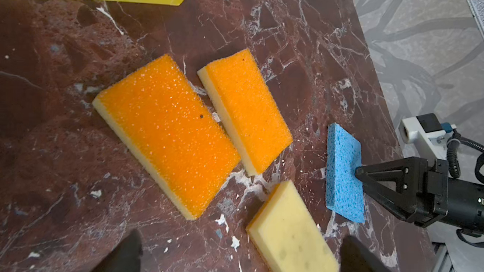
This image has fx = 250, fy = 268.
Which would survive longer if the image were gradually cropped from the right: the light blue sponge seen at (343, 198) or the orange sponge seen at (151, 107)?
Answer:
The orange sponge.
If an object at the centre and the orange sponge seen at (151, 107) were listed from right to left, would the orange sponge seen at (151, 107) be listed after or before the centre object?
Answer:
After.
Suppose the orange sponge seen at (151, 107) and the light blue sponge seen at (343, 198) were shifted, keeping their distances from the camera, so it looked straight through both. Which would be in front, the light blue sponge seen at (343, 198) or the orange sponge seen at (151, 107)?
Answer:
The orange sponge.
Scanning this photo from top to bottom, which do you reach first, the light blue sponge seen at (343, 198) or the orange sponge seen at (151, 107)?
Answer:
The orange sponge.
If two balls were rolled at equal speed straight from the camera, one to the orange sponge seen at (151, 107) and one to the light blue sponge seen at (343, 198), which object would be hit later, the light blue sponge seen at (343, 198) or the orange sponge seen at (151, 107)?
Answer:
The light blue sponge.
